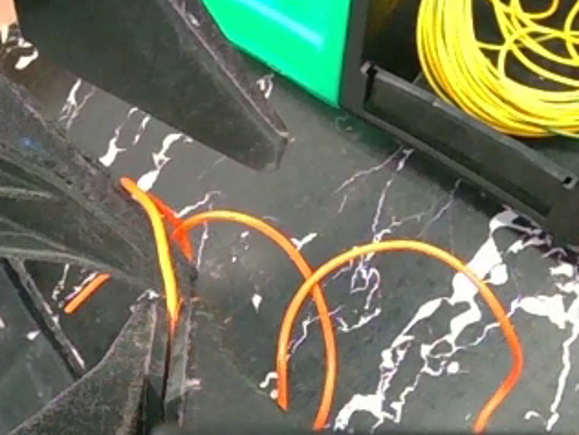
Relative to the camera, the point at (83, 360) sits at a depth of 42 centimeters.
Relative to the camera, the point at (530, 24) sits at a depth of 33 centimeters.
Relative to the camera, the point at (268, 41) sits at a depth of 37 centimeters.
